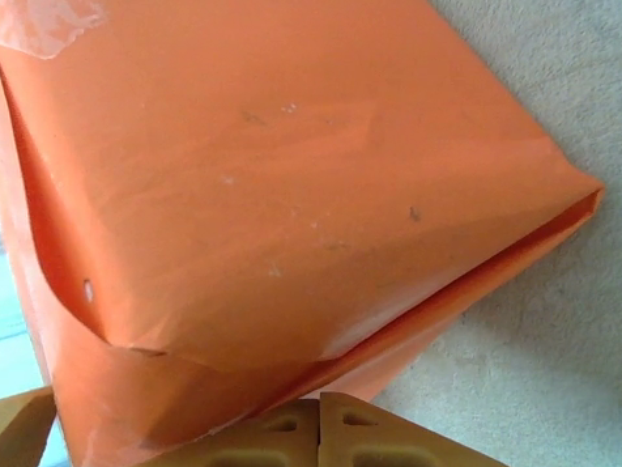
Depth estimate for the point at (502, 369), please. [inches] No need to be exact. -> Roughly 4 inches.
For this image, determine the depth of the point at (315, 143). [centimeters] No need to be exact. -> Roughly 7 centimeters.
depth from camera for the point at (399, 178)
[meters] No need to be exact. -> Roughly 0.07 meters.
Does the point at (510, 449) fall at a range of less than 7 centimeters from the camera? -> No.
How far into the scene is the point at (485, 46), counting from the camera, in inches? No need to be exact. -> Roughly 3 inches.
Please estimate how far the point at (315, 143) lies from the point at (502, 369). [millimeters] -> Roughly 63 millimeters.
